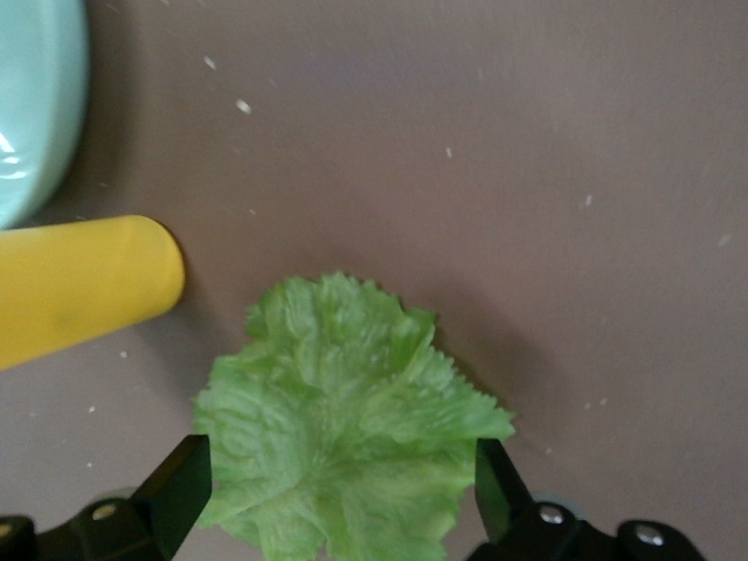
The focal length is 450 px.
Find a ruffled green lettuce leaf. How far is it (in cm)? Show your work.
Position in the image: (344, 431)
Edges: (213, 365), (460, 499)
Size in pixels = √((460 − 213)² + (499 − 365)²) = 281 px
Real size ≈ 10.9 cm
Distance from the camera = focal length × real size ÷ size in pixels = 450 × 10.9 ÷ 281 = 17.5 cm
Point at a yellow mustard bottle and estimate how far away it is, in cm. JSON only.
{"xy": [81, 288], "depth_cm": 15.6}
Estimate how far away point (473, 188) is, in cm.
14.5
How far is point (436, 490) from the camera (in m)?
0.161
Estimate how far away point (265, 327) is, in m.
0.181
